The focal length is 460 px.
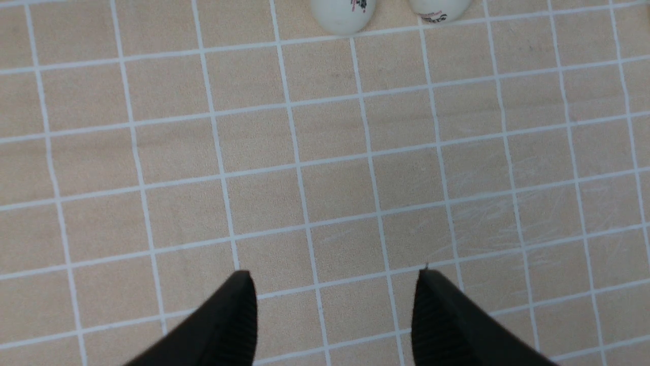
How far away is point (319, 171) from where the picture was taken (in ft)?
0.973

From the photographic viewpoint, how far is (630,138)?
0.330m

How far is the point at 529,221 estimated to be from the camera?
12.51 inches

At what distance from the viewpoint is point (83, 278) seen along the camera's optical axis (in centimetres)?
27.5

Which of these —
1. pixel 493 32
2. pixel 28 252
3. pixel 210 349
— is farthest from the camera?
pixel 493 32

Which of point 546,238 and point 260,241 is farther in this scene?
point 546,238

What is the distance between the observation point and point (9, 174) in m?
0.269

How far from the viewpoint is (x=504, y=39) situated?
1.041 feet

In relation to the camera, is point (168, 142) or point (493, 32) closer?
point (168, 142)

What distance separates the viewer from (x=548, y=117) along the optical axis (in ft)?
1.053

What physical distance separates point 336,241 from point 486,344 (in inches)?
8.61

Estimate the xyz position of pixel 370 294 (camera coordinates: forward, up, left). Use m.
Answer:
(0.301, -0.069, -0.028)

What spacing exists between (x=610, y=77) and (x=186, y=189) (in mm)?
304

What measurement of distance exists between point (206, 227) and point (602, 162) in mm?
277

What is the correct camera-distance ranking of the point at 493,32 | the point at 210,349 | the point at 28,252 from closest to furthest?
1. the point at 210,349
2. the point at 28,252
3. the point at 493,32

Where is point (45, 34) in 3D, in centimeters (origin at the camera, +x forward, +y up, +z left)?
(27.4, 9.2, 16.8)

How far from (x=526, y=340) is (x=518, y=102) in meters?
0.163

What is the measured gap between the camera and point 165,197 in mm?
282

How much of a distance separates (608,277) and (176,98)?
318 mm

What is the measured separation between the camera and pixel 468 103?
31.3cm

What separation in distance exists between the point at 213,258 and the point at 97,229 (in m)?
0.070

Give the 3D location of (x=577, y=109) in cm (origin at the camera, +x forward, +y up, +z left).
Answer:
(32.5, 5.6, -17.6)
